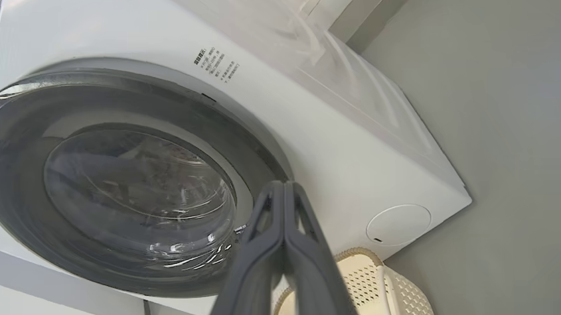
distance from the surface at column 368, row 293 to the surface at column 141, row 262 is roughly 396 millimetres
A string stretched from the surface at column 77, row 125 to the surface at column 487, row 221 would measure 583 millimetres.
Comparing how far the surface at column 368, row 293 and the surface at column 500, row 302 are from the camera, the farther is the surface at column 368, row 293.
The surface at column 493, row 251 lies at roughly 465 millimetres from the camera.
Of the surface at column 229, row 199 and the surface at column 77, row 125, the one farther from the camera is the surface at column 229, row 199.
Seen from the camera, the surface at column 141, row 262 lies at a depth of 577 millimetres.
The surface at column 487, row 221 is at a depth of 492 millimetres.
